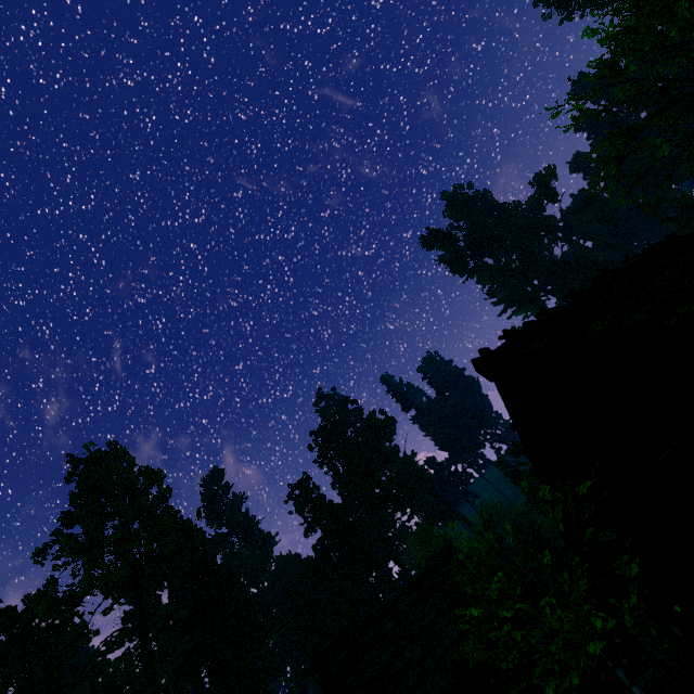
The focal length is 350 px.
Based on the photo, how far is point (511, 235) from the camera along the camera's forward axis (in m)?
70.6

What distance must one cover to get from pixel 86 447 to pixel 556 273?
3596 inches

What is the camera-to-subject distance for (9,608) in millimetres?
45094

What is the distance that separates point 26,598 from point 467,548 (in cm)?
6618

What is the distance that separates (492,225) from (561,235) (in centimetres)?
1404

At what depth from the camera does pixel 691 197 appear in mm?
51312

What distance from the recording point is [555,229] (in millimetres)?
73750

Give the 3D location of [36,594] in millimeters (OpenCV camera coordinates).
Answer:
(-40737, 32490, 45500)

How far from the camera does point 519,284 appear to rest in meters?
79.9

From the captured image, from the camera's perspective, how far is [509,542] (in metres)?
48.0

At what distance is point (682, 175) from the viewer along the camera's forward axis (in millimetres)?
70438

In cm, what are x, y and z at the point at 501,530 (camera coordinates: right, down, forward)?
(2225, 2647, 4997)

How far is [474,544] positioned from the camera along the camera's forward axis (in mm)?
8016

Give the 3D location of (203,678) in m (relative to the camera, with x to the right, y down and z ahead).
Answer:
(-17.46, 40.25, 42.16)

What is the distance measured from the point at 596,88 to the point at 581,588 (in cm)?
2155

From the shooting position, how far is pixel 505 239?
70.1m
